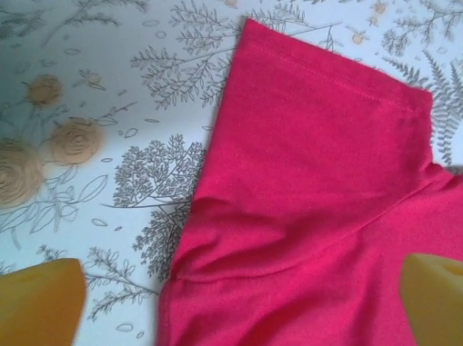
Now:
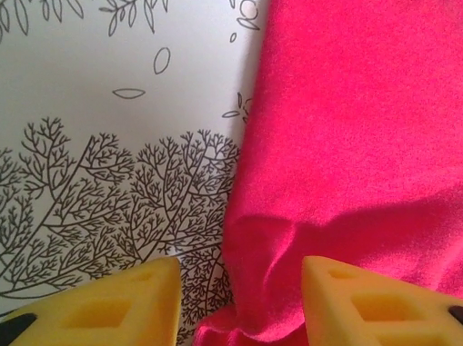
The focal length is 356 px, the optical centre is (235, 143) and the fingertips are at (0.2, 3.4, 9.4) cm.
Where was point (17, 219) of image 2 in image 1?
[163, 169]
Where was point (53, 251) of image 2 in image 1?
[173, 184]
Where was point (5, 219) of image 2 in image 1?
[159, 168]
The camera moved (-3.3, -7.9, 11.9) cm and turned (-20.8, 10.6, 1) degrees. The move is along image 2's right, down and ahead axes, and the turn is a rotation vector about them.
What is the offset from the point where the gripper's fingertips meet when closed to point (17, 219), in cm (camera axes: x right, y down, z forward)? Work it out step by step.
Match in image 1: (163, 169)
Lens distortion: small
With the camera's turn undone = (163, 169) rotated by (20.8, -10.6, -1) degrees = (85, 36)
Shift in y = 36 - 219 = -183 px
Pixels from centre = 36 - 143 = -107 px
Depth = (focal length * move down - pixels from centre * move ahead) / shift = (356 * (-7.9) - (-107) * 11.9) / (-183) = (-2812.4 - (-1273.3)) / (-183) = -1539.1 / (-183) = 8.4 cm
Right of the camera = (x - centre x) * depth / focal length = (17 - 235) * 8.4 / 356 = -5.1 cm
Down from the camera = (y - centre y) * depth / focal length = (219 - 143) * 8.4 / 356 = 1.8 cm
Offset = (right, down, depth) - fingertips = (-5.1, 1.8, 8.4) - (0.2, 3.4, 9.4) = (-5.3, -1.6, -1.0) cm
Between the fingers? no
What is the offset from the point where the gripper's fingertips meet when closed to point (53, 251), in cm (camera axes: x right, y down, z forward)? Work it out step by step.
Match in image 1: (173, 184)
Lens distortion: small
With the camera's turn undone = (173, 184) rotated by (20.8, -10.6, -1) degrees = (98, 53)
Shift in y = 53 - 251 = -198 px
Pixels from centre = 53 - 143 = -90 px
Depth = (focal length * move down - pixels from centre * move ahead) / shift = (356 * (-7.9) - (-90) * 11.9) / (-198) = (-2812.4 - (-1071)) / (-198) = -1741.4 / (-198) = 8.8 cm
Right of the camera = (x - centre x) * depth / focal length = (53 - 235) * 8.8 / 356 = -4.5 cm
Down from the camera = (y - centre y) * depth / focal length = (251 - 143) * 8.8 / 356 = 2.7 cm
Offset = (right, down, depth) - fingertips = (-4.5, 2.7, 8.8) - (0.2, 3.4, 9.4) = (-4.7, -0.7, -0.6) cm
Between the fingers? maybe
